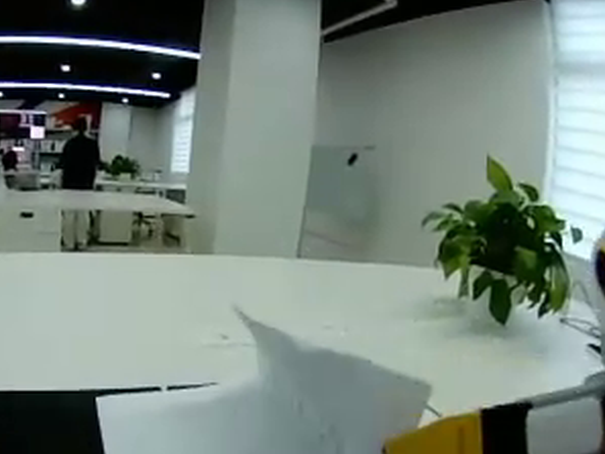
From the camera's point of view, which is nearer: the green potted plant at pixel (510, 245) or the white square pillar at pixel (257, 121)?
The green potted plant
Checking: how far is the green potted plant at pixel (510, 245) from the white square pillar at pixel (257, 121)?
Approximately 2.35 m
Tell me the distance from the camera to point (418, 47).
Approximately 3.29 m
Could you check if point (453, 371) is closer to the camera than 0.9 m? (Y/N)
Y
From the viewpoint of this shot, is point (508, 143) under 5 m away? (Y/N)
Y
